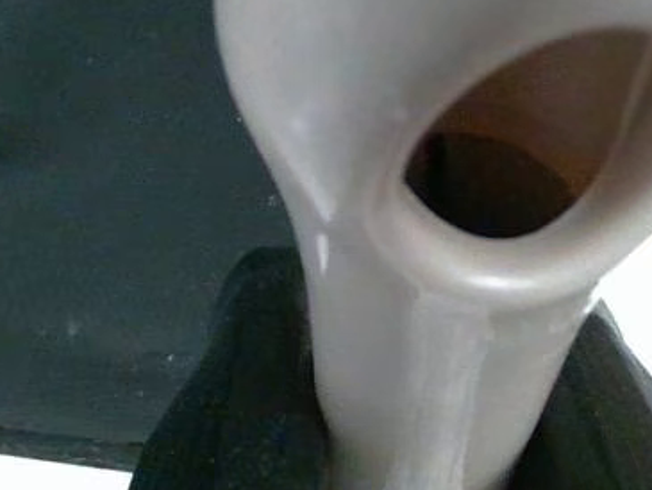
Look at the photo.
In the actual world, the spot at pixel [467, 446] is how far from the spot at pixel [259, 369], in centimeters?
2.0 cm
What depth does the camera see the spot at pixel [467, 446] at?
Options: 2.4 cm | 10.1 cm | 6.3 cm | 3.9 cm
6.3 cm
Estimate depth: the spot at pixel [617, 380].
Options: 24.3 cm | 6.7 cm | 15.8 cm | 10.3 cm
6.7 cm
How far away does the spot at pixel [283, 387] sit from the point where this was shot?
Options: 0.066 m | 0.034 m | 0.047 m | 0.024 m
0.066 m
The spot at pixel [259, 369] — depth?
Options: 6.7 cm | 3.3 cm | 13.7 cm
6.7 cm
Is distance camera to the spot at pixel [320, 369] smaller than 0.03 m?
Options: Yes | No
No
